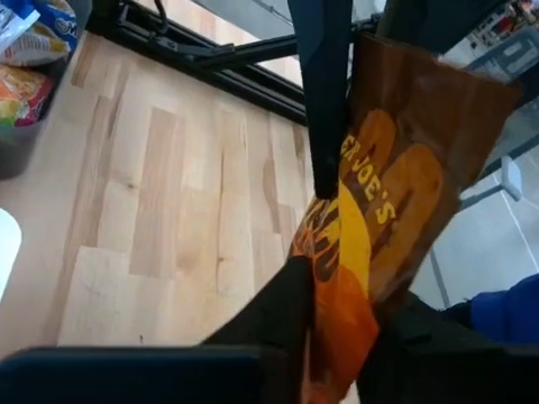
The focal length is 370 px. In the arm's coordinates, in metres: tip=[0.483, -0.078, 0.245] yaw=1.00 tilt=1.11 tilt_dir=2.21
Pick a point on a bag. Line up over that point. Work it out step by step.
Bag: at (400, 168)
Going straight down, the gripper lands at: (111, 392)
Gap right in the image ~ -0.019 m (measured parallel to the ground, though from here the point appears right of the landing spot)
Gap up in the image ~ -0.004 m
Image right, in the arm's axes = (cos(yaw), sin(yaw)) = (cos(1.00), sin(1.00)) = (0.540, 0.841)
Image up, in the arm's axes = (-sin(yaw), cos(yaw)) = (-0.841, 0.540)
Move = gap right * image right + gap up * image up = -0.019 * (0.540, 0.841) + (-0.004) * (-0.841, 0.540) = (-0.007, -0.018) m
Target = tip + move = (0.483, -0.078) + (-0.007, -0.018) = (0.476, -0.096) m
Length of the move = sqrt((-0.007)**2 + (-0.018)**2) = 0.019 m
Lined up to begin with (within 0.02 m)? 0.019 < 0.02, so yes
